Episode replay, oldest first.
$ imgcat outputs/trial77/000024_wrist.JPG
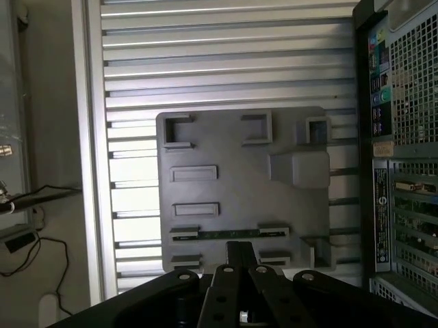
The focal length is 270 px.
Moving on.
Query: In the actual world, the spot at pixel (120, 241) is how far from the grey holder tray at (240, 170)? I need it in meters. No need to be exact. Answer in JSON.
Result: {"value_m": 0.18}
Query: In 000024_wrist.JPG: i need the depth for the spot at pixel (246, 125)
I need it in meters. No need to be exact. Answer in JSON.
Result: {"value_m": 0.34}
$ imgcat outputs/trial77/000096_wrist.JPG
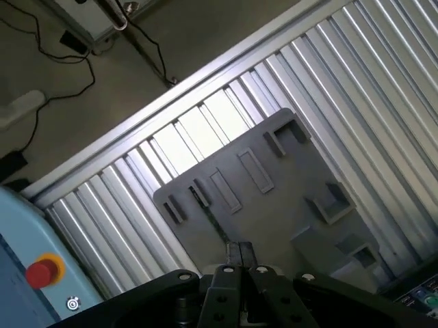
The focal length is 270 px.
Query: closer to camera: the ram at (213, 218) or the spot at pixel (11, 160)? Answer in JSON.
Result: {"value": "ram at (213, 218)"}
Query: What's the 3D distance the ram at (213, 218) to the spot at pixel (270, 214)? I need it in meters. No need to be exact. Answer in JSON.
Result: {"value_m": 0.07}
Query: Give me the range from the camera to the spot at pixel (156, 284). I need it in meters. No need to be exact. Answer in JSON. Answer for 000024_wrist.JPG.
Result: {"value_m": 0.09}
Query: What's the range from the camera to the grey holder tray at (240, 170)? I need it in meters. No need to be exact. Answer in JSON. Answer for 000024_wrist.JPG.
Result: {"value_m": 0.34}
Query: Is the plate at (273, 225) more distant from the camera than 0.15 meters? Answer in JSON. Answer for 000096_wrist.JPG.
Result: {"value": true}
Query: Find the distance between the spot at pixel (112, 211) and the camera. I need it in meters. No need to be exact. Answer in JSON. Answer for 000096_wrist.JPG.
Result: {"value_m": 0.35}
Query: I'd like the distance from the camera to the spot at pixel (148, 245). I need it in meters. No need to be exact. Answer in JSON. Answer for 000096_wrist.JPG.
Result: {"value_m": 0.35}
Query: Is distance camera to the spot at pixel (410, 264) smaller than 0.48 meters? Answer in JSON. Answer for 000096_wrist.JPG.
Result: {"value": true}
